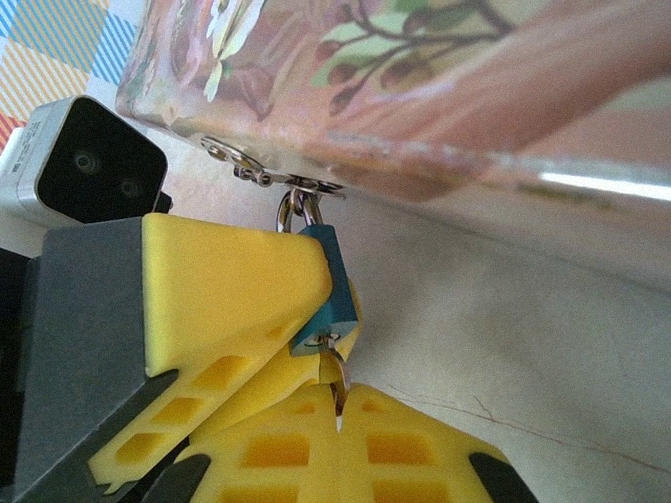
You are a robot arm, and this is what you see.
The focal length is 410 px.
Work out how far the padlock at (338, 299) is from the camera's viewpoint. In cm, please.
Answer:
8.9
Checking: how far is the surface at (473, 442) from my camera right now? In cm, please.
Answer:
6.7
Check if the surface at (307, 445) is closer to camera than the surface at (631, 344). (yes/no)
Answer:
yes
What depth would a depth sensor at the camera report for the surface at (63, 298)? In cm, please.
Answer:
7.7
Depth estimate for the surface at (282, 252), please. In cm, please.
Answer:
8.7
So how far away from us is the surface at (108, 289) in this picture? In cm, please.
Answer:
7.4
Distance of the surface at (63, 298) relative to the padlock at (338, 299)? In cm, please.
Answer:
5.3
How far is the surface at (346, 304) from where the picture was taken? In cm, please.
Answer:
9.0
